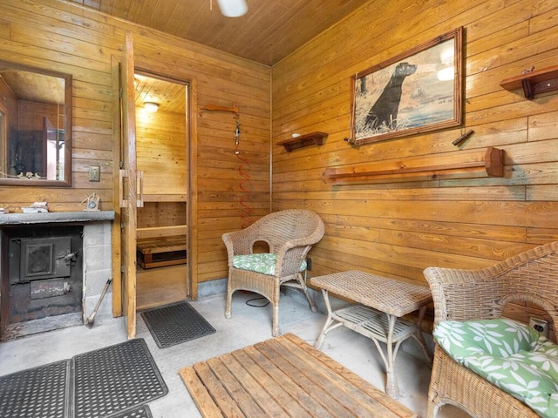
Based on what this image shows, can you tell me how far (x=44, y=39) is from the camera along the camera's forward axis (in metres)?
2.16

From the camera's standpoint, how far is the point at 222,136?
301 centimetres

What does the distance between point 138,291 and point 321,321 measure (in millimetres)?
2012

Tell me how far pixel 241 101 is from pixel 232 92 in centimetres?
13

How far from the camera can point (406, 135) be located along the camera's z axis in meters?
1.95

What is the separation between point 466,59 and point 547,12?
0.36 m

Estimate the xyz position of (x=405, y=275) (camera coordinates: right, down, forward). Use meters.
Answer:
(0.88, 0.46, 1.97)

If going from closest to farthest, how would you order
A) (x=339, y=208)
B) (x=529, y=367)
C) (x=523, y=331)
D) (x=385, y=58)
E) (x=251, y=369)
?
(x=529, y=367) → (x=523, y=331) → (x=251, y=369) → (x=385, y=58) → (x=339, y=208)

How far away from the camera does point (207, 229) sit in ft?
9.64

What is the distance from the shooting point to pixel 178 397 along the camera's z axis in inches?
58.0

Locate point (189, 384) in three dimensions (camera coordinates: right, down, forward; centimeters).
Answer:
(-49, 96, 154)

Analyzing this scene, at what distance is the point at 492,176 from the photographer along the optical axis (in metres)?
1.51

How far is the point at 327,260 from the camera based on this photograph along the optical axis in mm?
2598

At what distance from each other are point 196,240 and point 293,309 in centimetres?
117

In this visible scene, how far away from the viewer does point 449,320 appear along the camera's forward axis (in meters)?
1.26

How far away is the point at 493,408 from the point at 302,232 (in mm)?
1796

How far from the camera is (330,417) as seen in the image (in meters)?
1.30

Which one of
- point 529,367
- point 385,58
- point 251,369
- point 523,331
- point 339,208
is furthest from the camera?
point 339,208

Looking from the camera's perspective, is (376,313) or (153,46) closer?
(376,313)

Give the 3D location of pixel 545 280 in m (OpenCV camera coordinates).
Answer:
(1.15, 0.31, 1.23)

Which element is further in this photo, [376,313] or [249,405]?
[376,313]

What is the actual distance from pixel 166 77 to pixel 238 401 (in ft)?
8.83

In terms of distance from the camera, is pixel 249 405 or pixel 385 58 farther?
pixel 385 58
